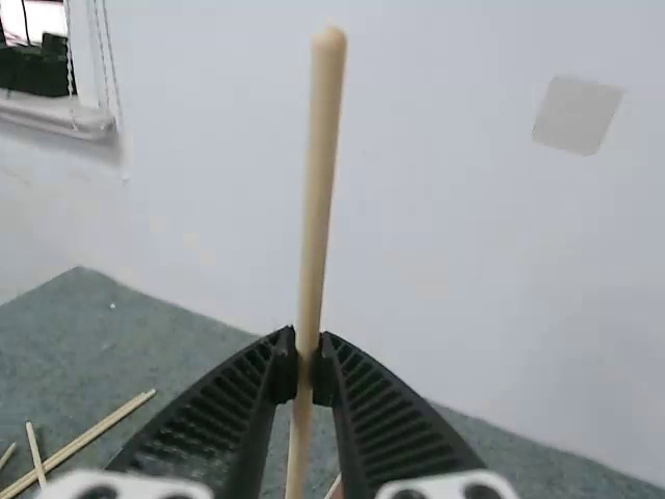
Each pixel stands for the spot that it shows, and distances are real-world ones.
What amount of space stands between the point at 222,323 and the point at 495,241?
37.9cm

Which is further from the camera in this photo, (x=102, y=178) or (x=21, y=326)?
(x=102, y=178)

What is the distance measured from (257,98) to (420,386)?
0.414 metres

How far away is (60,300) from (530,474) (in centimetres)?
63.7

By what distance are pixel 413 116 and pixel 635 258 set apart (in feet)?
0.830

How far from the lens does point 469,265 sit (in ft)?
1.703

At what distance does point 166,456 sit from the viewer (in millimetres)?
79

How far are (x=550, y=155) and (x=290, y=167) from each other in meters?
0.280

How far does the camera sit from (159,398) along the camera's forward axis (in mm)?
534

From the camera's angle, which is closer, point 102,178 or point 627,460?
point 627,460

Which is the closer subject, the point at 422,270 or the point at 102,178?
the point at 422,270

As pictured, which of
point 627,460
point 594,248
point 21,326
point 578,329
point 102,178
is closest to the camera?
point 594,248

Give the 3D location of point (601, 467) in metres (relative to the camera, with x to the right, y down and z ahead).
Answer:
(0.282, 0.237, 0.512)

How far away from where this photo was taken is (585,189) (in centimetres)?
43.9

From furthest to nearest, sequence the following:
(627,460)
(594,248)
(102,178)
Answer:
(102,178) → (627,460) → (594,248)

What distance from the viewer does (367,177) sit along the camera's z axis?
0.520m

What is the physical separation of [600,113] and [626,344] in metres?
0.242

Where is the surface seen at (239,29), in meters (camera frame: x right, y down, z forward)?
(-0.110, -0.234, 0.500)

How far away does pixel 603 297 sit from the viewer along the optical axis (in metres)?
0.477

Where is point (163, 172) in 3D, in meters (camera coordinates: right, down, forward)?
(-0.242, -0.105, 0.636)

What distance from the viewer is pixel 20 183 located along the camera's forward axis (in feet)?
2.520

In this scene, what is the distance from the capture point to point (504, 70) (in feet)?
1.379

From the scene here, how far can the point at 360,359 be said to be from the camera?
114mm
